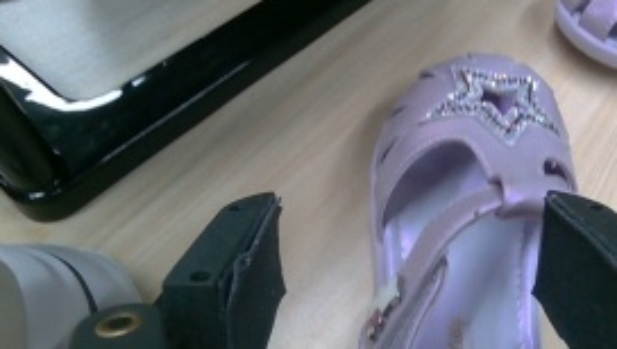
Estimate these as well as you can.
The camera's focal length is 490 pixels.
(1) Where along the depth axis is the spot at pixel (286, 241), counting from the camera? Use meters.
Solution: About 0.183 m.
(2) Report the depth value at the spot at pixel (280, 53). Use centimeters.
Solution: About 23.1 cm.
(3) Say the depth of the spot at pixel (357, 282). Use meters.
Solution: About 0.173 m.
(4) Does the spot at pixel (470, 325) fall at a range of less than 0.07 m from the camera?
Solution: No.
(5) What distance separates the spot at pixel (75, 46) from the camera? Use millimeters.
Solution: About 241 mm.
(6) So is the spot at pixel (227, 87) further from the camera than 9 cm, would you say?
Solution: Yes.
